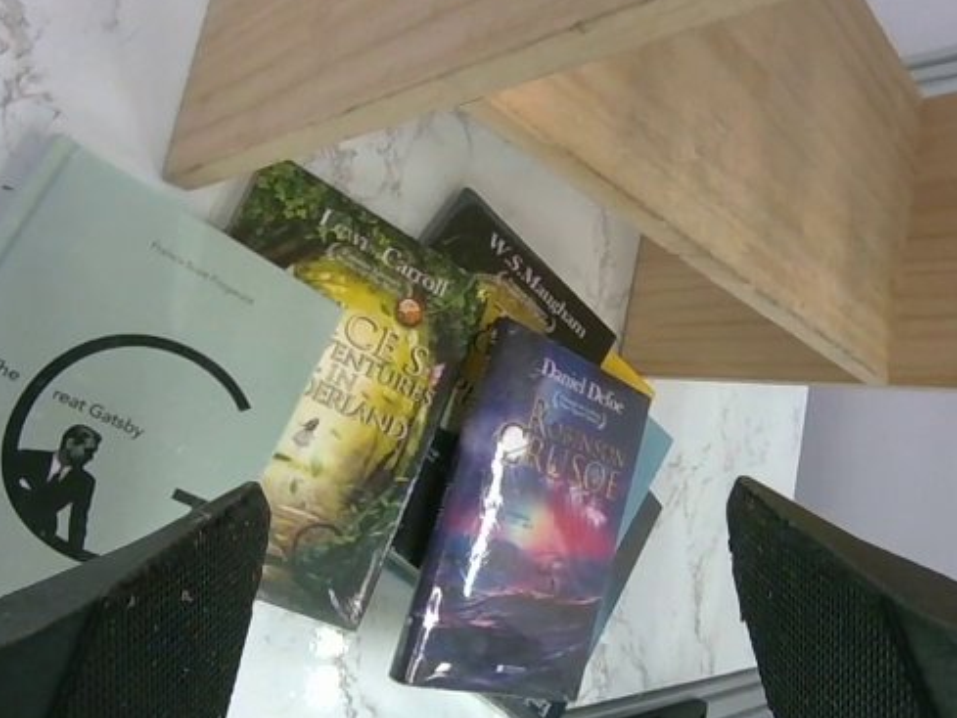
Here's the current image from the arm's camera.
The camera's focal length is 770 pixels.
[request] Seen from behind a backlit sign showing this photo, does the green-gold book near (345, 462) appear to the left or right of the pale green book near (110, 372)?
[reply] left
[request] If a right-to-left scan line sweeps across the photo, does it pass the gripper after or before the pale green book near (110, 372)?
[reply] before
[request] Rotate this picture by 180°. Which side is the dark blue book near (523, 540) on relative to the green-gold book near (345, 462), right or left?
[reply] left
